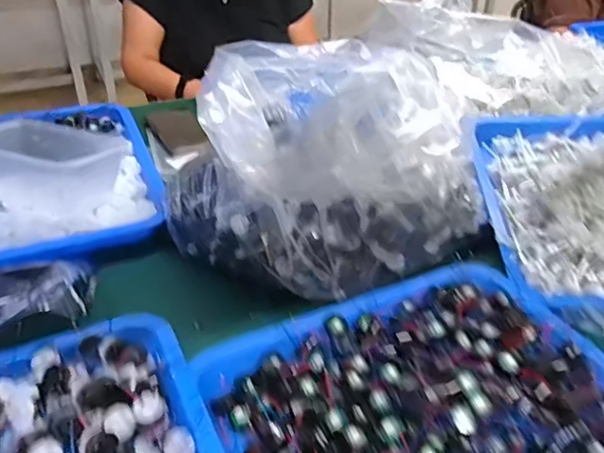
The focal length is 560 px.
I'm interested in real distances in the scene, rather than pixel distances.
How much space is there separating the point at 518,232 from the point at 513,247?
0.93 inches

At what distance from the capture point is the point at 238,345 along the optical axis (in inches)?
18.24

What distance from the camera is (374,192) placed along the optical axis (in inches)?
21.01

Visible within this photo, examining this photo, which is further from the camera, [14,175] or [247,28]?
[247,28]

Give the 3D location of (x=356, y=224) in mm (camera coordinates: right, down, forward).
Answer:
(53, -2, 543)

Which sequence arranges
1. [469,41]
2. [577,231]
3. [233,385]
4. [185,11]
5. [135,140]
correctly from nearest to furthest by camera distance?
[233,385] < [577,231] < [135,140] < [469,41] < [185,11]

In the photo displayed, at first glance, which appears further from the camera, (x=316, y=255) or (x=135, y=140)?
(x=135, y=140)

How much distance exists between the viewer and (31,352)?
450 millimetres

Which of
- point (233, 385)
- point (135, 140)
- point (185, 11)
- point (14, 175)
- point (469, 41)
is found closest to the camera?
point (233, 385)

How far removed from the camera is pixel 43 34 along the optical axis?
8.222ft

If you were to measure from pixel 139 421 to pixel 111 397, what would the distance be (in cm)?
2.9

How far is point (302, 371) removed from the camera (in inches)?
17.84

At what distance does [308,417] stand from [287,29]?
1.15 m

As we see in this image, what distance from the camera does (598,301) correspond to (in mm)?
520

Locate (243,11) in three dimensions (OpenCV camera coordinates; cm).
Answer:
(-13.9, -50.6, 131.4)

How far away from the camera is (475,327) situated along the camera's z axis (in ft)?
1.53

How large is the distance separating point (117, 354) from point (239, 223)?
161 millimetres

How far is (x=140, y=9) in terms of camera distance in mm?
1254

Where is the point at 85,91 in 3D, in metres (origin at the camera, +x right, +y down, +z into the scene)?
(-0.949, -0.593, 2.446)

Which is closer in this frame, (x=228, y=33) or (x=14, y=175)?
(x=14, y=175)

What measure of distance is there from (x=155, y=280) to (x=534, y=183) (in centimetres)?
43.1

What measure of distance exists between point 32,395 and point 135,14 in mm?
1061

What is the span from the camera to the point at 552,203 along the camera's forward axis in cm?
57.4
